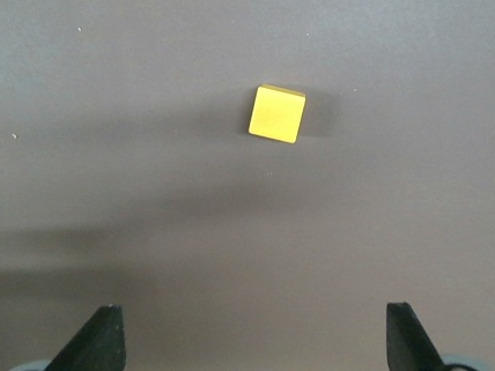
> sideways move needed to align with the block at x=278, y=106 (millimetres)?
The arm's lateral step to align the jaws with the block at x=278, y=106 is 7 millimetres right.
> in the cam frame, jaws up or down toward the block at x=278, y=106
From the wrist cam's viewpoint, getting the tool on the block at x=278, y=106 means going up.
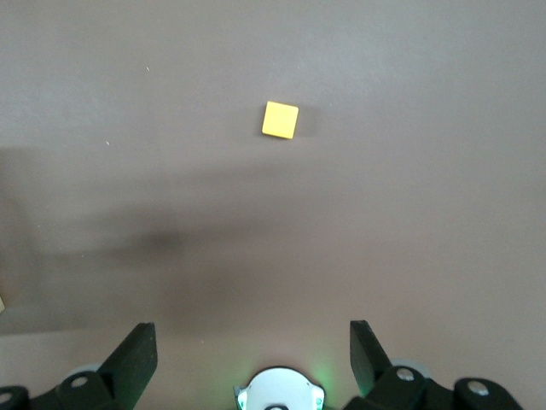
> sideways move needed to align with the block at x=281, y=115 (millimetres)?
The arm's lateral step to align the jaws with the block at x=281, y=115 is 25 millimetres right.
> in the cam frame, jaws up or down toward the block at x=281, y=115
From the wrist cam's viewpoint, getting the tool on the block at x=281, y=115 means going up.
